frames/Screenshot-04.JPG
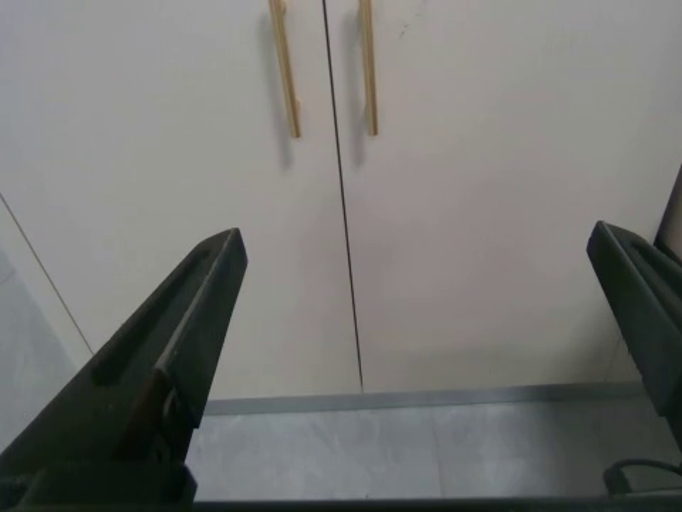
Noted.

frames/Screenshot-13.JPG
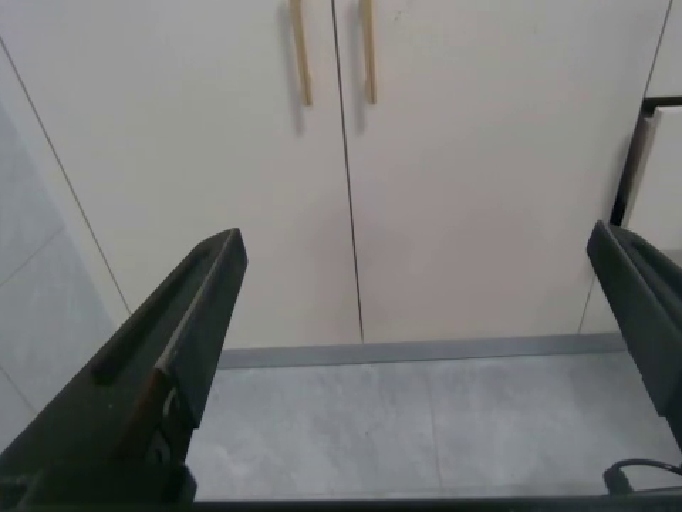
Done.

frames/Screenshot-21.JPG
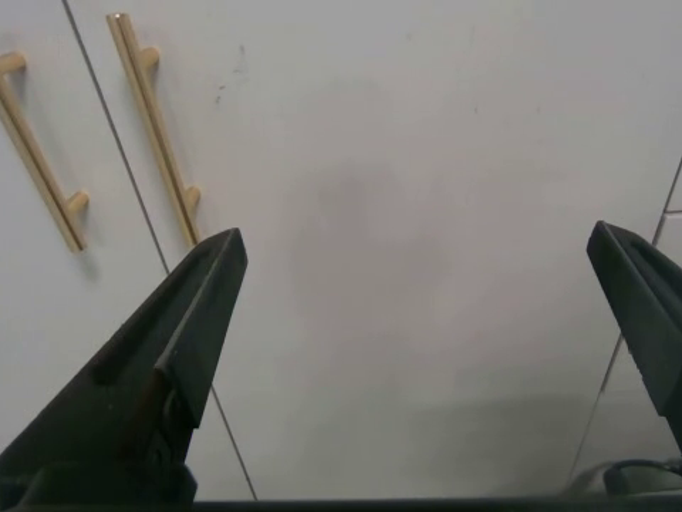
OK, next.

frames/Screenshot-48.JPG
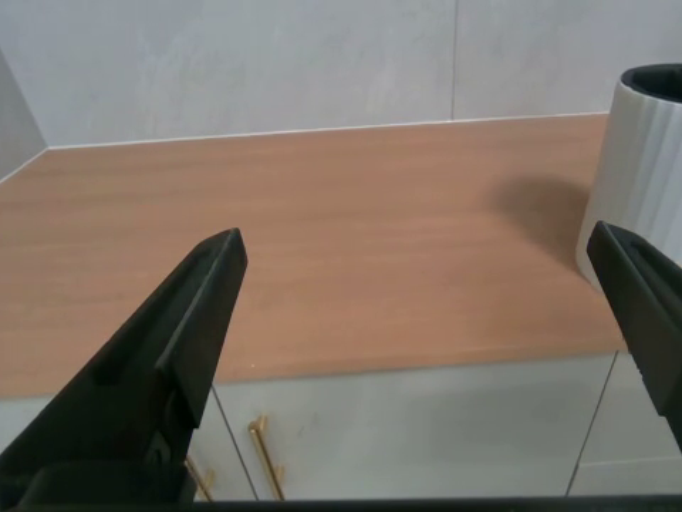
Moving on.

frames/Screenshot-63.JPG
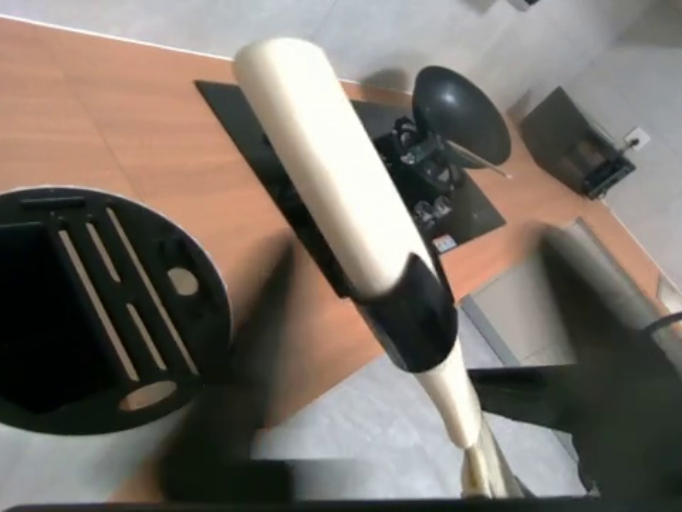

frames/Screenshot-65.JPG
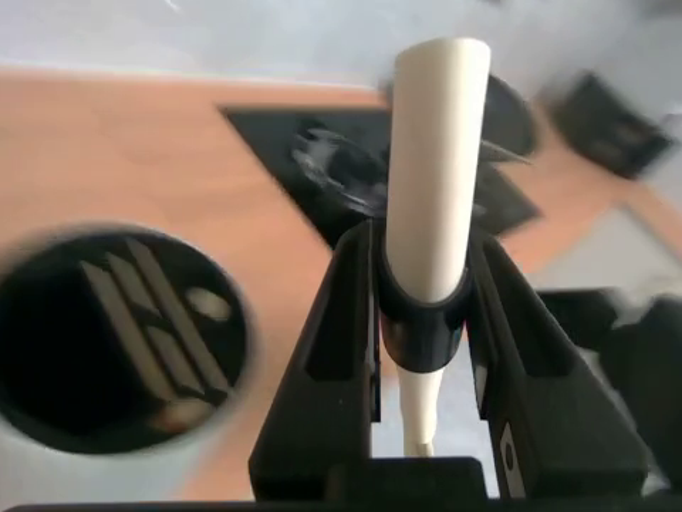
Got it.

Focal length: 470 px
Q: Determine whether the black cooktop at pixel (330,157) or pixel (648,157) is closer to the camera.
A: the black cooktop at pixel (330,157)
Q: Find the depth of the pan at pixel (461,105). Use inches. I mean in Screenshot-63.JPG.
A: 40.1 in
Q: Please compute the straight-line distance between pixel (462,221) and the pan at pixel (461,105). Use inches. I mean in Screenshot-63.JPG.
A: 11.8 in
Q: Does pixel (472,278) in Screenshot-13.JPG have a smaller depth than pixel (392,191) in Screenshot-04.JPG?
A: no
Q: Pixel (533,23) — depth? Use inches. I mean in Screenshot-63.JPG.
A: 46.1 in
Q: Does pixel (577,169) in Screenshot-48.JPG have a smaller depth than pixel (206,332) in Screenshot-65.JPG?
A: no
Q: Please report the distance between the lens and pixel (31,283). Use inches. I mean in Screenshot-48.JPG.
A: 21.3 in
